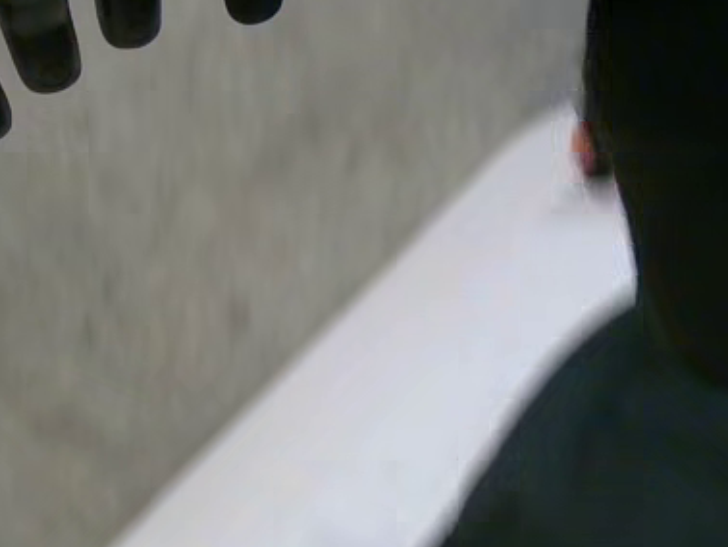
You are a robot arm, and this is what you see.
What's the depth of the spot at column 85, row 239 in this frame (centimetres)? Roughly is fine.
I'd say 62 centimetres.

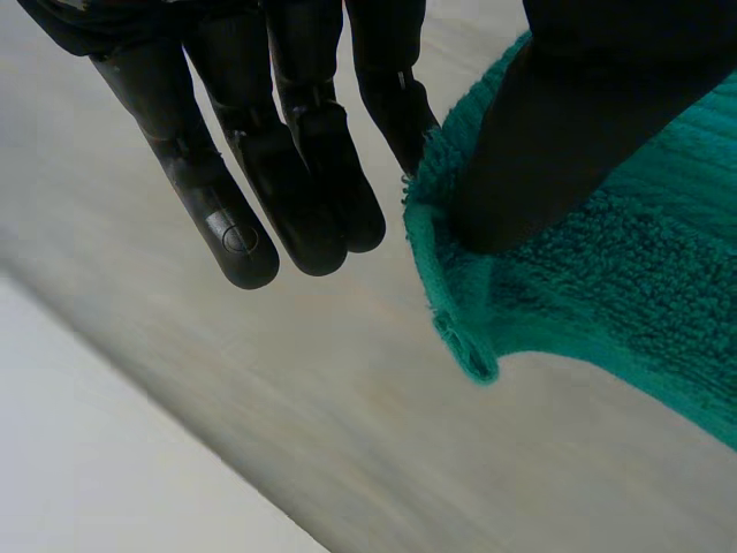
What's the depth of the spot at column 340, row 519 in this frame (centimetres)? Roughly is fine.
I'd say 52 centimetres.

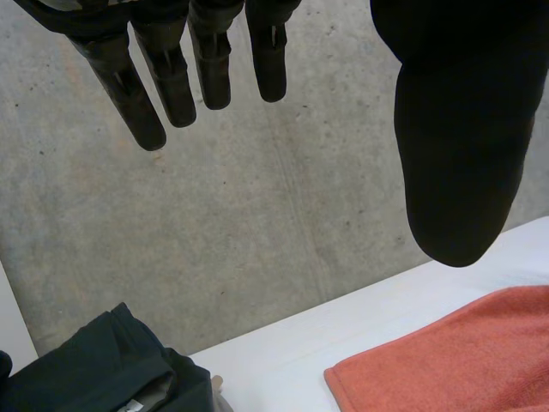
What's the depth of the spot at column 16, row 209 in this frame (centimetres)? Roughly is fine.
I'd say 62 centimetres.

